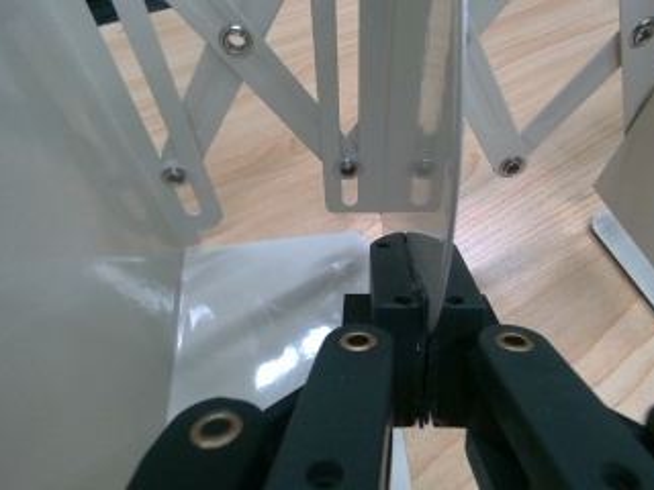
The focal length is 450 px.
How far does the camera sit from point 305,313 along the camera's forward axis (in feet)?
0.62

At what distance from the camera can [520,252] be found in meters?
0.20

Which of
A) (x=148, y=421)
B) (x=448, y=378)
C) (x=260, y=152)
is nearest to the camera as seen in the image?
(x=448, y=378)

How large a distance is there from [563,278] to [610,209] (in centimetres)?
4.0

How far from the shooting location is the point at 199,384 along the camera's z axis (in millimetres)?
176

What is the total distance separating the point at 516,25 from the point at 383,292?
31.7 centimetres

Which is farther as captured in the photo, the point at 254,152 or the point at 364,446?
the point at 254,152

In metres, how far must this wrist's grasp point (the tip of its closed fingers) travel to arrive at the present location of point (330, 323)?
0.08

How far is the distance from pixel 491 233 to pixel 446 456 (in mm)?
105

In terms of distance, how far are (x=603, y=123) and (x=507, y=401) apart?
26.0 centimetres

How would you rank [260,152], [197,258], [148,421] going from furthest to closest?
1. [260,152]
2. [197,258]
3. [148,421]

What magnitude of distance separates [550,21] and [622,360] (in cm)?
26.8

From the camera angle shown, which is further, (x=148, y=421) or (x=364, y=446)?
(x=148, y=421)

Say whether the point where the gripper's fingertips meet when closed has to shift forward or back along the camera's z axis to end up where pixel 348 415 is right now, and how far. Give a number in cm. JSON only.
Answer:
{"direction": "back", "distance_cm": 5.7}

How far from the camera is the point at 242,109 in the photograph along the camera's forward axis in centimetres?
26.8

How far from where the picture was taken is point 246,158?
0.24m

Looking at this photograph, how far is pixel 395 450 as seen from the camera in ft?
0.52

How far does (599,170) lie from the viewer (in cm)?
23.1

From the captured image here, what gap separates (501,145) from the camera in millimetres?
120

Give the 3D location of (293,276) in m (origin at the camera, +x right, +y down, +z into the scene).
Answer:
(-0.015, 0.014, 0.200)

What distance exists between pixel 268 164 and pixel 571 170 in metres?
0.17

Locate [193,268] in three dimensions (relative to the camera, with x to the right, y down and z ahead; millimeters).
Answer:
(-60, 11, 206)

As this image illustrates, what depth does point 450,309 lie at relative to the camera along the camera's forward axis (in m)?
0.08

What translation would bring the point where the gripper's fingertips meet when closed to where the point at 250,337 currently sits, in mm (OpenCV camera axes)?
(-51, 30, 73)

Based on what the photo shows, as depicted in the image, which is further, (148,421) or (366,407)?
(148,421)

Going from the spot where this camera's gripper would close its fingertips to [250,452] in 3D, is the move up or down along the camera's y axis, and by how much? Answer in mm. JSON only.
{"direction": "down", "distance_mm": 17}

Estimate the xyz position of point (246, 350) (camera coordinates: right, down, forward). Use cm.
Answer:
(-3.2, 4.2, 18.2)
